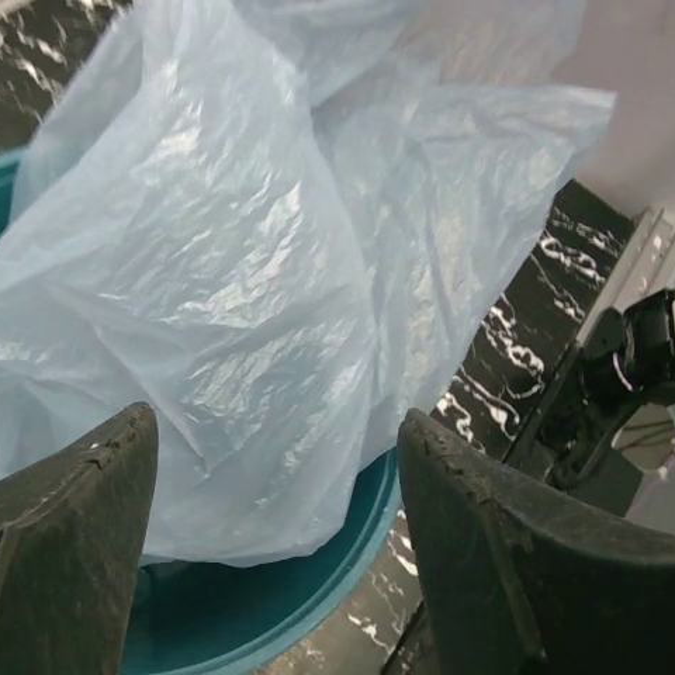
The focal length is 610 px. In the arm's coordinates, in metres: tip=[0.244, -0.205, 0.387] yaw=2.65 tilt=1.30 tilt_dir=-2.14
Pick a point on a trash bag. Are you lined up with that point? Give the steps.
Trash bag: at (248, 267)
Spot straight below the gripper: (231, 464)
Offset right in the picture ~ -0.003 m
Offset up in the picture ~ 0.055 m
Picture right, in the arm's axes = (cos(yaw), sin(yaw)) = (cos(2.65), sin(2.65)) = (-0.882, 0.472)
Picture up, in the arm's axes = (-sin(yaw), cos(yaw)) = (-0.472, -0.882)
Move = offset right * picture right + offset up * picture up = -0.003 * (-0.882, 0.472) + 0.055 * (-0.472, -0.882) = (-0.023, -0.050) m
Goal = tip + move = (0.244, -0.205) + (-0.023, -0.050) = (0.221, -0.255) m
Distance to move = sqrt((-0.023)**2 + (-0.050)**2) = 0.055 m
Lined up (within 0.02 m)? 0.055 >= 0.02, so no
